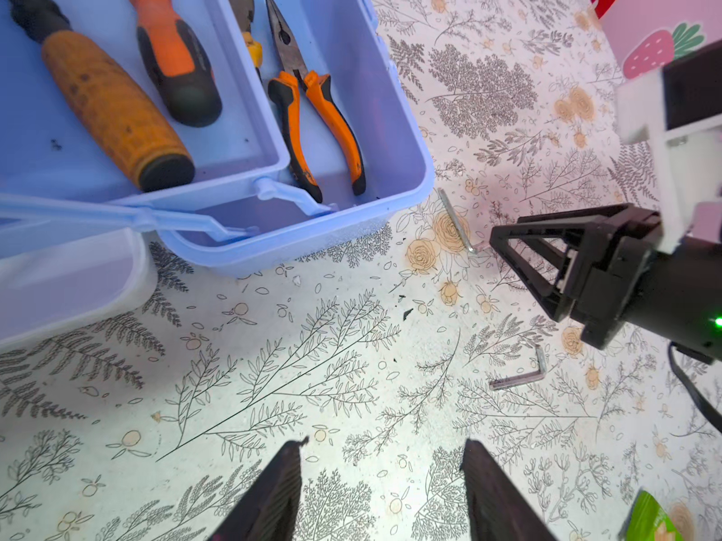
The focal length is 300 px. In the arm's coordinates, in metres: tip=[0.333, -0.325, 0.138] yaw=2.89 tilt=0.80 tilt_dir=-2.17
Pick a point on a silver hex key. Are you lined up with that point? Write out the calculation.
Silver hex key: pixel (456, 220)
Going straight down, the gripper lands at: (320, 412)
Gap right in the image ≈ 0.116 m
Gap up in the image ≈ 0.152 m
Image right, in the arm's axes = (cos(yaw), sin(yaw)) = (cos(2.89), sin(2.89)) = (-0.969, 0.249)
Image up, in the arm's axes = (-sin(yaw), cos(yaw)) = (-0.249, -0.969)
Move = gap right × image right + gap up × image up = 0.116 × (-0.969, 0.249) + 0.152 × (-0.249, -0.969) = (-0.150, -0.118) m
New position = tip + move = (0.333, -0.325) + (-0.150, -0.118) = (0.183, -0.443) m
Distance to move = √((-0.150)² + (-0.118)²) = 0.191 m
Lined up (within 0.02 m)? 0.191 ≥ 0.02, so no
